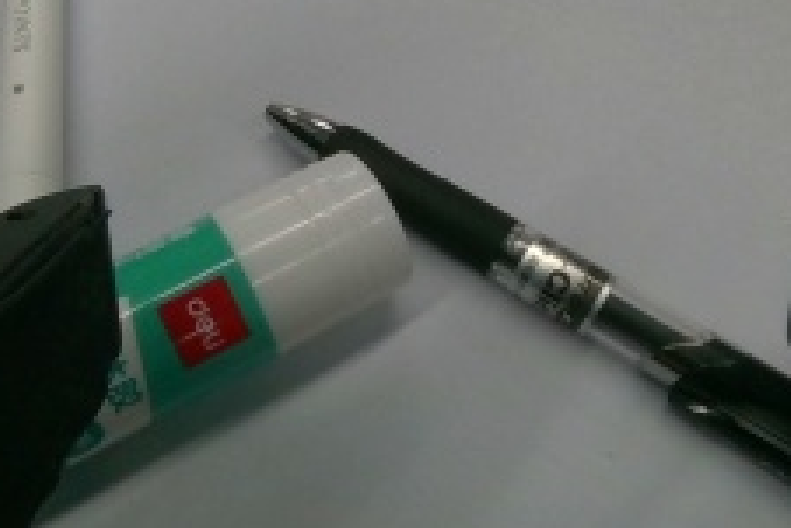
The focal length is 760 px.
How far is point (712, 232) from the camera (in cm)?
14.8
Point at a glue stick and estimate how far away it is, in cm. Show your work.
Pixel: (246, 291)
Opposite edges: (179, 233), (250, 369)
Apparent size = √((250 - 179)² + (369 - 233)²) = 153 px
Real size ≈ 2.3 cm
Depth = focal length · real size / apparent size = 760 · 2.3 / 153 = 11.4 cm
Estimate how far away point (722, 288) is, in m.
0.14
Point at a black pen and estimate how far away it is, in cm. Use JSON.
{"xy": [544, 277], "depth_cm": 13.3}
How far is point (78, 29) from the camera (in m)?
0.17
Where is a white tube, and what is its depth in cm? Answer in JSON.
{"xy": [33, 15], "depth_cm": 16.0}
